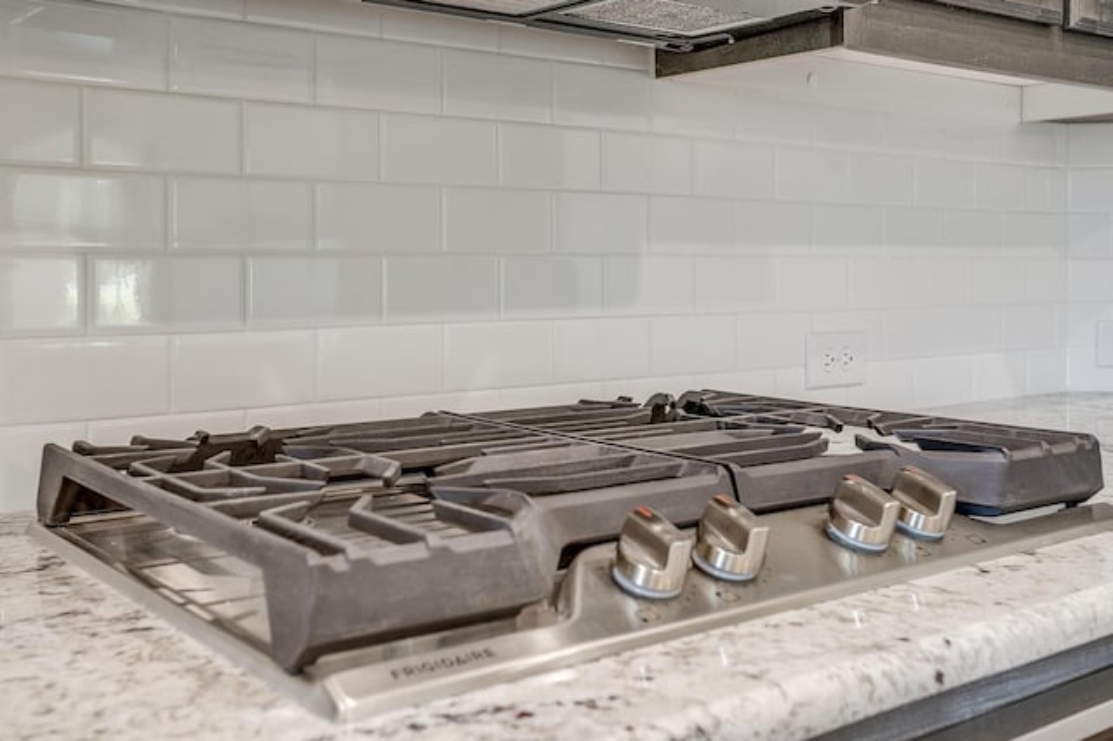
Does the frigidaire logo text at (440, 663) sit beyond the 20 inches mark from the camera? yes
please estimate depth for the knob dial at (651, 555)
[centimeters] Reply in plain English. The distance from the camera to the knob dial at (651, 555) is 120.1 centimeters.
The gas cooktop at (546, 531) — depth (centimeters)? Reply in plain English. The camera is separated from the gas cooktop at (546, 531) by 122.3 centimeters.
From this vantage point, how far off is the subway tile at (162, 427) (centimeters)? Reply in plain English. Looking through the camera, the subway tile at (162, 427) is about 161.0 centimeters away.
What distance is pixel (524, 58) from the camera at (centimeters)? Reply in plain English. Looking through the camera, pixel (524, 58) is about 182.9 centimeters away.
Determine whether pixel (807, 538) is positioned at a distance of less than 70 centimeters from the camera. no
